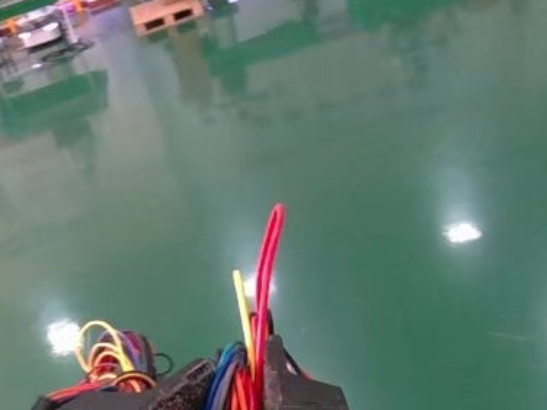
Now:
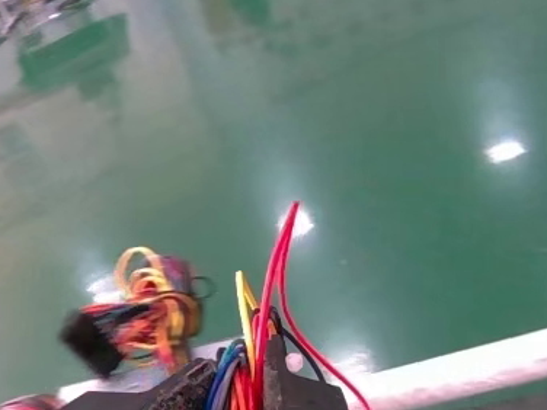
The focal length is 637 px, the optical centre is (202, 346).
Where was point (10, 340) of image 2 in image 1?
out of view
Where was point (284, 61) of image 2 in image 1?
[257, 130]
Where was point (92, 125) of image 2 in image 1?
[65, 174]
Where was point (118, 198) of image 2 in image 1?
[86, 248]
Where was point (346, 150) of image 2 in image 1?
[312, 220]
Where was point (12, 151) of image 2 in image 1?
out of view
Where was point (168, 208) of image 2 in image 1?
[134, 262]
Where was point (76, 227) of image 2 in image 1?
[41, 273]
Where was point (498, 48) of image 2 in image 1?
[458, 138]
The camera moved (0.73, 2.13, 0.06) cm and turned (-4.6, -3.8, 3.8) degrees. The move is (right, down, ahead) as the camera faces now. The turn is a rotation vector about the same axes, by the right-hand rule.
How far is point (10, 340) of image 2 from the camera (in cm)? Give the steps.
Match in image 1: out of view, so can't triangulate
Depth by eye ≈ 236.3 cm
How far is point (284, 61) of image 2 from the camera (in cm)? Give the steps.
Match in image 1: (257, 130)
Lens distortion: small
With the camera's turn undone = (257, 130) rotated by (4.6, 3.8, -3.8) degrees = (285, 65)
Shift in y = 65 − 61 = 4 px, too small to triangulate
Depth by eye ≈ 329.8 cm
